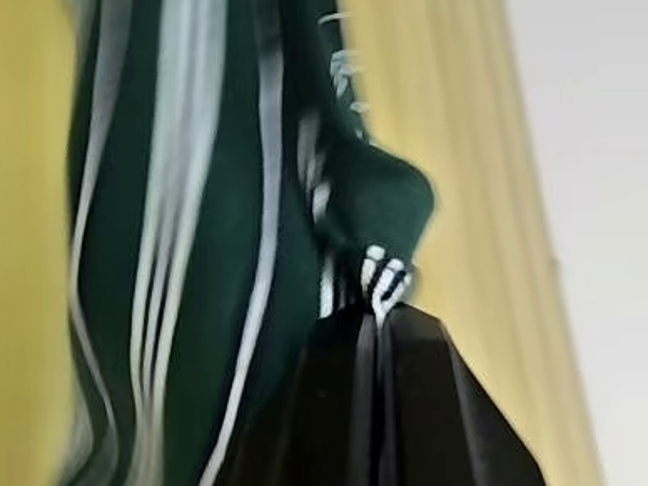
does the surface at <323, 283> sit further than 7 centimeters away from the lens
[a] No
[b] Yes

b

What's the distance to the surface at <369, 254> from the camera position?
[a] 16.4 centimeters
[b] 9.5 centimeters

b

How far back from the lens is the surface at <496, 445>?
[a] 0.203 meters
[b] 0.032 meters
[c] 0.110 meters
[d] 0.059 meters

d

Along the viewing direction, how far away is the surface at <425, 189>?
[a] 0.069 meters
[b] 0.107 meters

b

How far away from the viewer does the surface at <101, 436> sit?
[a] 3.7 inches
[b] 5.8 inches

b

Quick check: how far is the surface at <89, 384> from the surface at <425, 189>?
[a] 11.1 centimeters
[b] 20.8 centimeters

a

